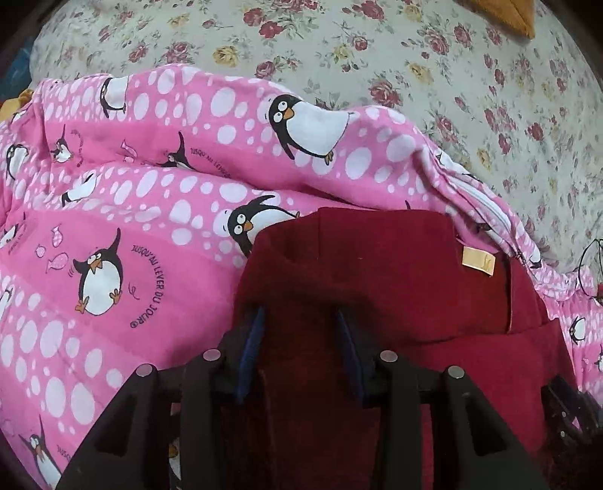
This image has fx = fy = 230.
Which of the point at (x=297, y=242) and the point at (x=155, y=286) is at the front, depth-wise?
the point at (x=155, y=286)
From where the camera stands, is the point at (x=279, y=342) or the point at (x=300, y=73) closer?
the point at (x=279, y=342)
Distance of the point at (x=314, y=440) from the lens? [inches]
around 3 inches
How far is the point at (x=357, y=331) from me, looking through this camera? [inches]
around 4 inches
